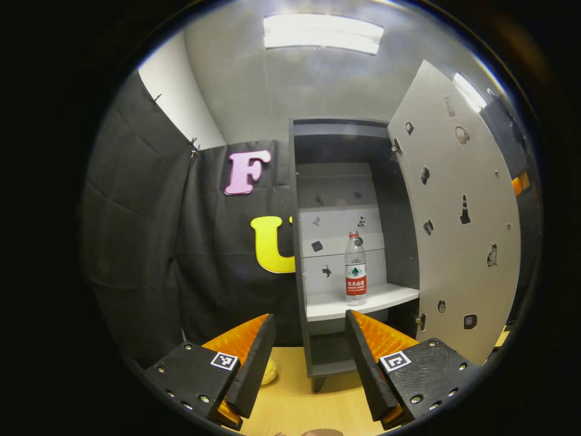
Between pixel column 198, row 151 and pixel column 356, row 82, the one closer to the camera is pixel column 198, row 151.
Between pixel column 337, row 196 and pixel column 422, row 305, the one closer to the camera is pixel column 422, row 305.
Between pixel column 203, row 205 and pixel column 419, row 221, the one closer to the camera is pixel column 419, row 221.
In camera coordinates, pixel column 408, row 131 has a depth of 402 mm.
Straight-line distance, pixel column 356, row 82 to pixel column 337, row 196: 1954 mm.
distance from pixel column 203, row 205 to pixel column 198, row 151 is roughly 569 mm
